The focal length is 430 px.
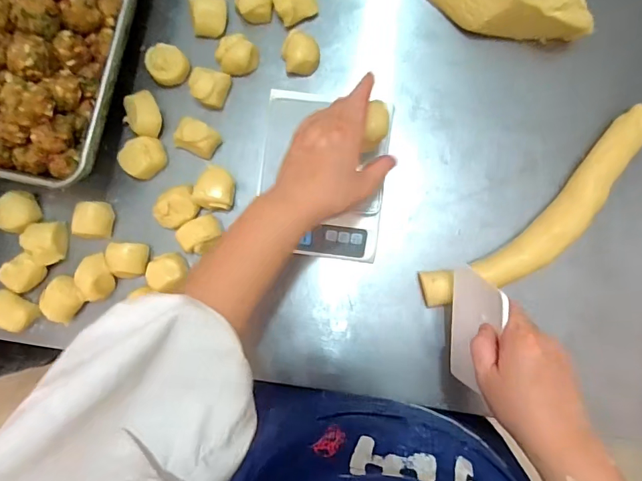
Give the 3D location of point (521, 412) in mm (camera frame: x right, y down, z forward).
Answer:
(162, 139, 349)

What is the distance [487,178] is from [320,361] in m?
0.297

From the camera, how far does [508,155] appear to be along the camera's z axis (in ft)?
1.712

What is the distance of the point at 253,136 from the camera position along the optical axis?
52.5cm

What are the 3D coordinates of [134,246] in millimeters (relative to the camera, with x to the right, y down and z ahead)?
(-219, 7, 508)

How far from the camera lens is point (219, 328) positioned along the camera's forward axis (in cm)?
28.4

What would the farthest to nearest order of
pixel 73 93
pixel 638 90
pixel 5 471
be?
pixel 638 90, pixel 73 93, pixel 5 471

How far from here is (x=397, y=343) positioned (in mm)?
522

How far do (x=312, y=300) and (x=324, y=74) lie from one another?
0.921 feet

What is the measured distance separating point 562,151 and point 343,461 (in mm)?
432

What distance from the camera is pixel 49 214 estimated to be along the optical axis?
540 mm

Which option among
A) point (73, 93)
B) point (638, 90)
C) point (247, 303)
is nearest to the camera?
point (247, 303)

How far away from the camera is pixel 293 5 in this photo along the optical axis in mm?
516

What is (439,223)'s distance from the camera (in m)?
0.521

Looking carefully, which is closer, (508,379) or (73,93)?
(508,379)

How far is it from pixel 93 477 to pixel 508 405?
0.304 m

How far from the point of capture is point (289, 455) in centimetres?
35.0

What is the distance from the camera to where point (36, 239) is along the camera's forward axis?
50.4 centimetres

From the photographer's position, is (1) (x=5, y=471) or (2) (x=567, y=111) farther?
(2) (x=567, y=111)

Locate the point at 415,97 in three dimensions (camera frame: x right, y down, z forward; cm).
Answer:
(11.6, -17.6, 53.2)

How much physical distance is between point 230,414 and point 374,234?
277 mm

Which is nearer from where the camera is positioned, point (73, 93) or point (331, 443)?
point (331, 443)

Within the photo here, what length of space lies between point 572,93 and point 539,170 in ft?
0.360
